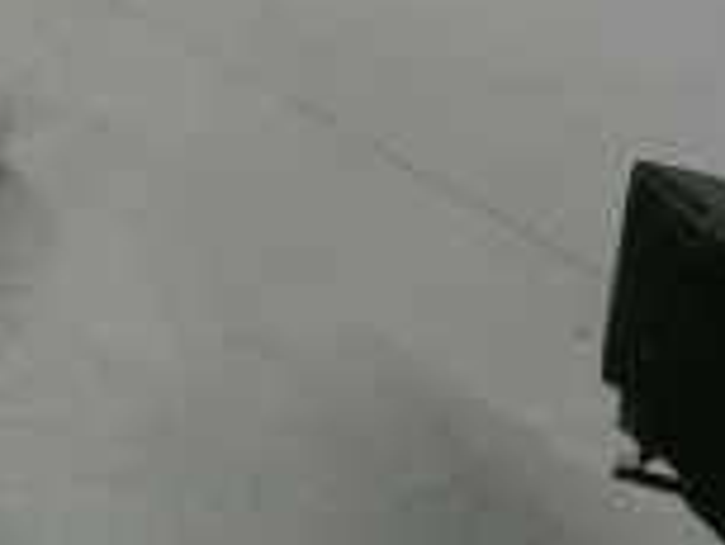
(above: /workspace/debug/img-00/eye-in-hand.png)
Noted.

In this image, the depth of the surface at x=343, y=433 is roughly 13.4 cm.
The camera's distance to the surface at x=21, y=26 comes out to 16.2 cm.
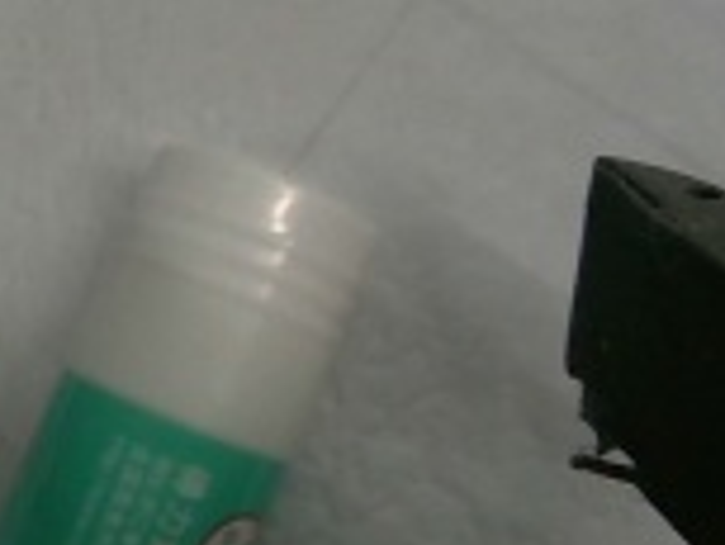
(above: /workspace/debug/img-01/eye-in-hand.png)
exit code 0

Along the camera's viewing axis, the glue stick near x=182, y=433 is 9.6 cm out.
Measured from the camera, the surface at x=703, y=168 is 13.6 cm away.
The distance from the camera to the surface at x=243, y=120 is 12.7 cm.
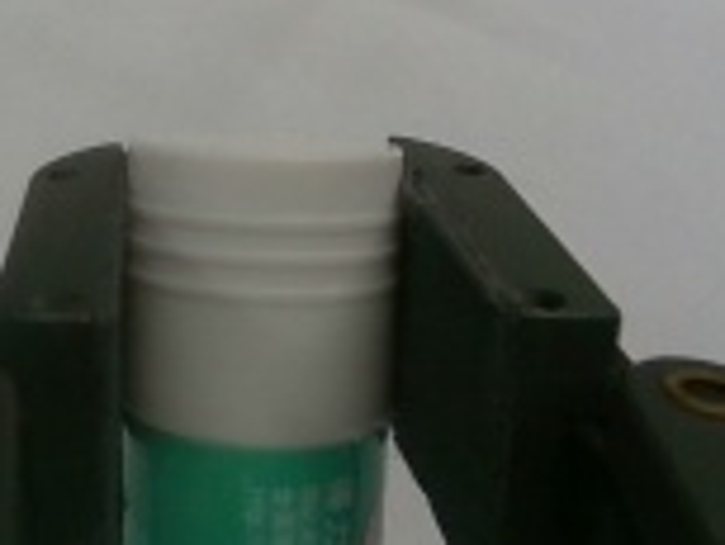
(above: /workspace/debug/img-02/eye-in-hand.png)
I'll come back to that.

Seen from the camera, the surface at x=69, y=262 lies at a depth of 7.9 cm.
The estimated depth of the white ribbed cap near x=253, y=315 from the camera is 8.9 cm.
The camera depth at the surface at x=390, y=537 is 19.6 cm.
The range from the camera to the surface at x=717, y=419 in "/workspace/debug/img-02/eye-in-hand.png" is 7.5 cm.
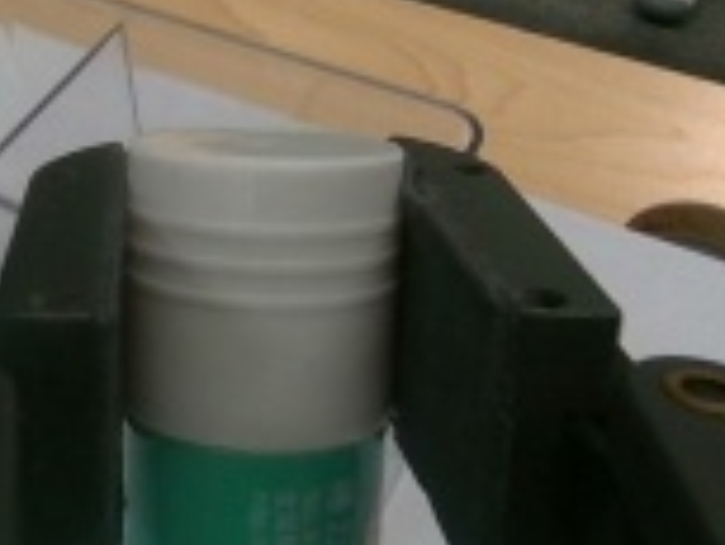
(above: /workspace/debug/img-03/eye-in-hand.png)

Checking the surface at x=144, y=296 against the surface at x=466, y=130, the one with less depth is the surface at x=144, y=296.
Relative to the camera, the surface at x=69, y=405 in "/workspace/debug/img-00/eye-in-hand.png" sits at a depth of 13.1 cm.
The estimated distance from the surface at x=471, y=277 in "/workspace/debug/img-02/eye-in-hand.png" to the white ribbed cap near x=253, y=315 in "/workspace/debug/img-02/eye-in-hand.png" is 1.9 cm.
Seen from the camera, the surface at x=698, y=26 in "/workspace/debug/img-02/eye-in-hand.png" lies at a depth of 26.2 cm.
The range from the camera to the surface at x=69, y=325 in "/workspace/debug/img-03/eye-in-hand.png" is 7.0 cm.
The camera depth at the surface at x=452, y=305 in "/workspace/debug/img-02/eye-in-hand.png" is 8.6 cm.
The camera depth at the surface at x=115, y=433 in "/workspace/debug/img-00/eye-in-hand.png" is 13.0 cm.
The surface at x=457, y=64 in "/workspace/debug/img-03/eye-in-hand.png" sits 39.3 cm from the camera.
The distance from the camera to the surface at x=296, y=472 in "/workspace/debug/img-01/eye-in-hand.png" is 12.5 cm.
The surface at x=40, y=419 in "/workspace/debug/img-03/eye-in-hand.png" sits 7.2 cm from the camera.
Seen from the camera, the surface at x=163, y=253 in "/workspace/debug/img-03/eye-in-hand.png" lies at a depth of 8.9 cm.
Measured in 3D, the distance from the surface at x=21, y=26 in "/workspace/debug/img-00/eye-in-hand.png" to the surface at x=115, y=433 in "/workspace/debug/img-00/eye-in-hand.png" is 7.3 cm.
